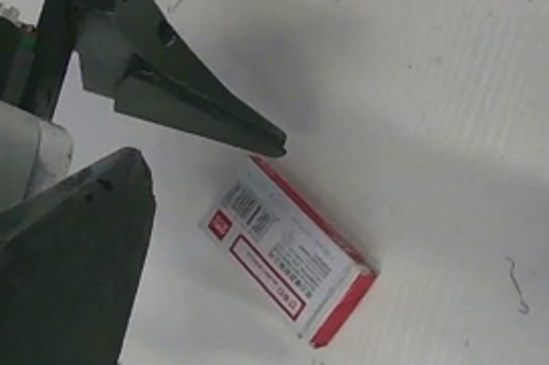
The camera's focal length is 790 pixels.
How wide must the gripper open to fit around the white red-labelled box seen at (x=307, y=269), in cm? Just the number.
3.9
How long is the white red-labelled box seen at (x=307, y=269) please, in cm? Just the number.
7.3
